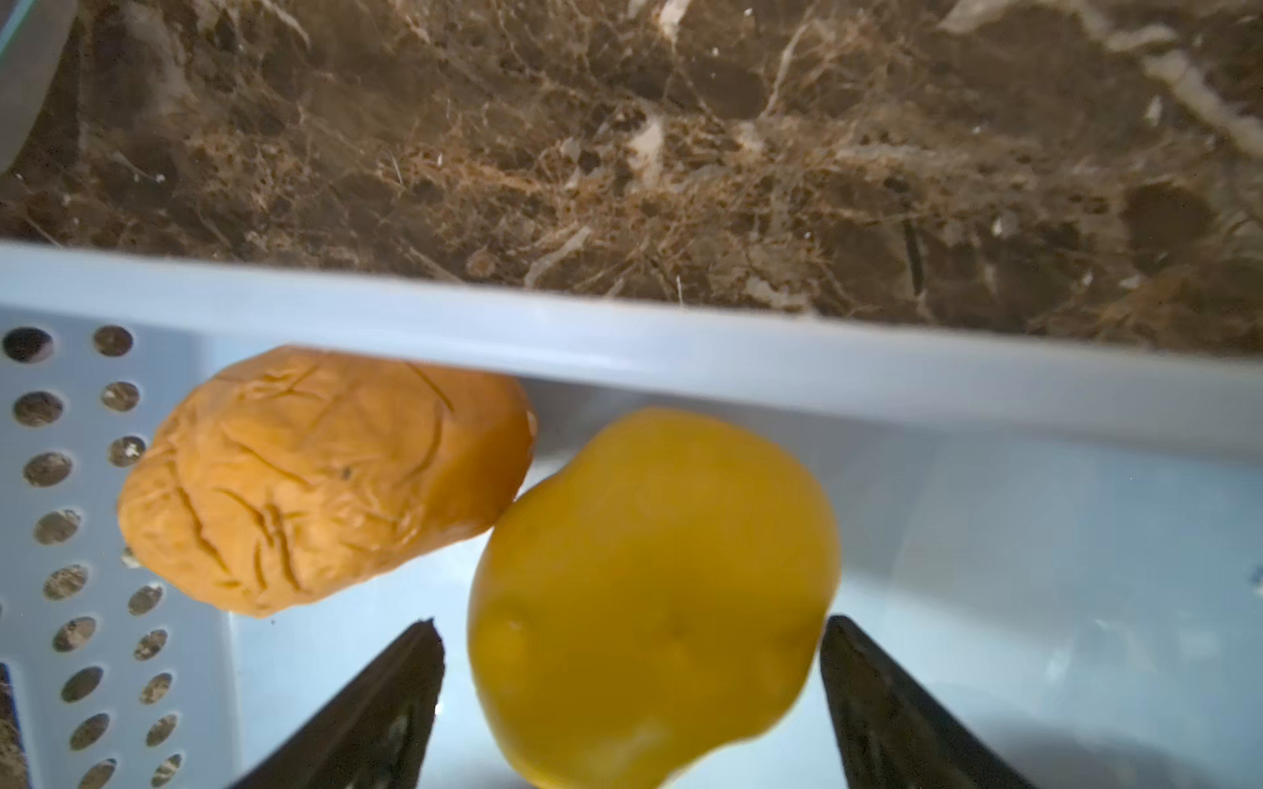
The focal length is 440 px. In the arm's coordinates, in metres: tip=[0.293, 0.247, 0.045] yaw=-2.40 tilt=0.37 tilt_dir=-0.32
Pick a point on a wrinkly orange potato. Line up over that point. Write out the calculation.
Wrinkly orange potato: at (321, 464)
Where the gripper would land: (632, 643)
Gap right in the picture ≈ -0.053 m
Gap up in the picture ≈ 0.039 m
Picture right, in the arm's axes = (cos(yaw), sin(yaw)) = (cos(-2.40), sin(-2.40)) = (-0.737, -0.675)
Picture up, in the arm's axes = (-sin(yaw), cos(yaw)) = (0.675, -0.737)
Move = gap right × picture right + gap up × picture up = -0.053 × (-0.737, -0.675) + 0.039 × (0.675, -0.737) = (0.065, 0.007) m
Target = tip + move = (0.293, 0.247) + (0.065, 0.007) = (0.358, 0.254) m
Distance to move = √(0.065² + 0.007²) = 0.065 m
Already lined up (within 0.02 m)? 0.065 ≥ 0.02, so no
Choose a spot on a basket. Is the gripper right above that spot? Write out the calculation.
Basket: at (1054, 582)
Where the gripper would land: (632, 643)
Gap right in the picture ≈ 0.100 m
Gap up in the picture ≈ 0.006 m
Picture right, in the arm's axes = (cos(yaw), sin(yaw)) = (cos(-2.40), sin(-2.40)) = (-0.737, -0.675)
Picture up, in the arm's axes = (-sin(yaw), cos(yaw)) = (0.675, -0.737)
Move = gap right × picture right + gap up × picture up = 0.100 × (-0.737, -0.675) + 0.006 × (0.675, -0.737) = (-0.070, -0.072) m
Target = tip + move = (0.293, 0.247) + (-0.070, -0.072) = (0.223, 0.175) m
Distance to move = √((-0.070)² + (-0.072)²) = 0.100 m
Lined up (within 0.02 m)? 0.100 ≥ 0.02, so no
